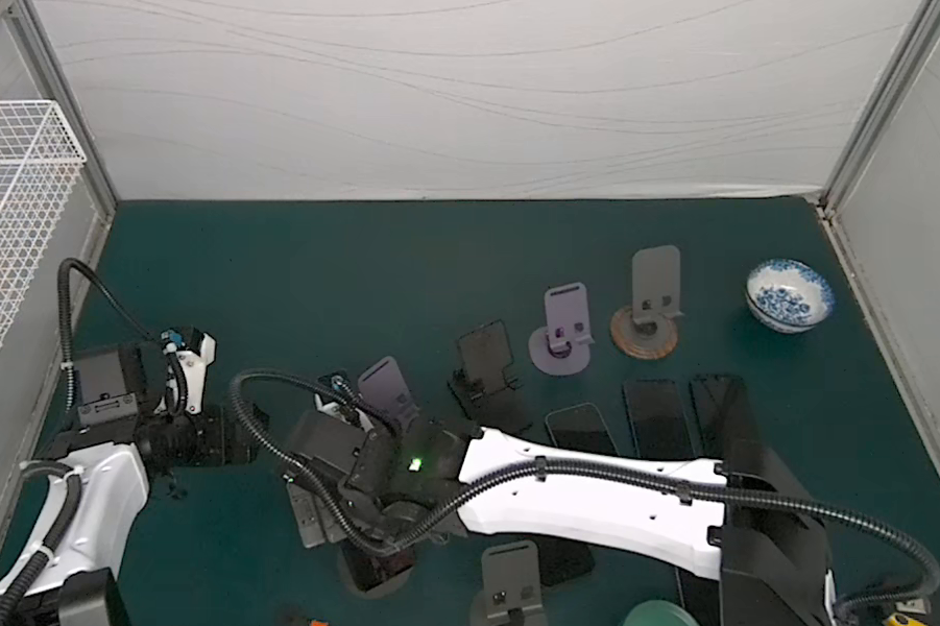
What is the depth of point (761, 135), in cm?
118.1
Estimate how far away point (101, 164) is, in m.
1.202
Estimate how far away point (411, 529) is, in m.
0.540
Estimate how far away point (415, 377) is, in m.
0.945
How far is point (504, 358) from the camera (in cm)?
95.2
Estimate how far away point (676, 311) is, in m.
1.027
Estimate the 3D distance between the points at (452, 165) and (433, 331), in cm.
39.2
